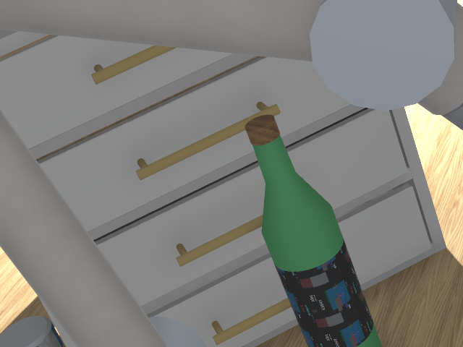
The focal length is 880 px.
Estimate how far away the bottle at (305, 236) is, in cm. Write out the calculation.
Physical size ~ 7.4 cm
Opposite edges: (268, 250), (338, 225)
Size in the image = sqrt((338 - 268)**2 + (250 - 225)**2) = 74 px
Distance = focal length * physical size / size in the image = 880 * 7.4 / 74 = 88.0 cm
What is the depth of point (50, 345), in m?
1.04
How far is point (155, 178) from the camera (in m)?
0.93
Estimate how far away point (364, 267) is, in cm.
104.7
